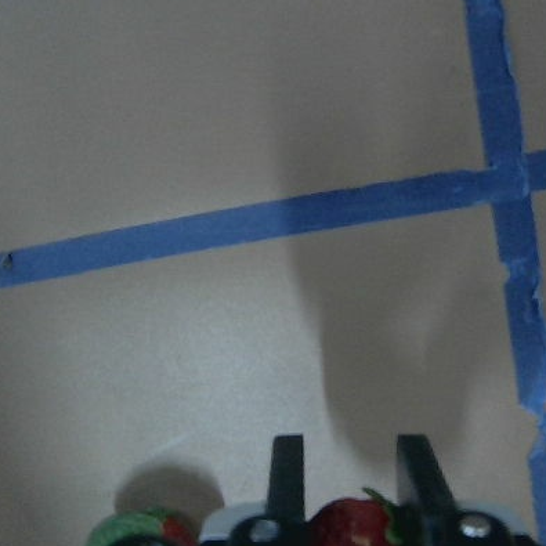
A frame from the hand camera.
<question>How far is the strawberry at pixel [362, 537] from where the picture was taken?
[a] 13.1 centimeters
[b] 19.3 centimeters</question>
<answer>a</answer>
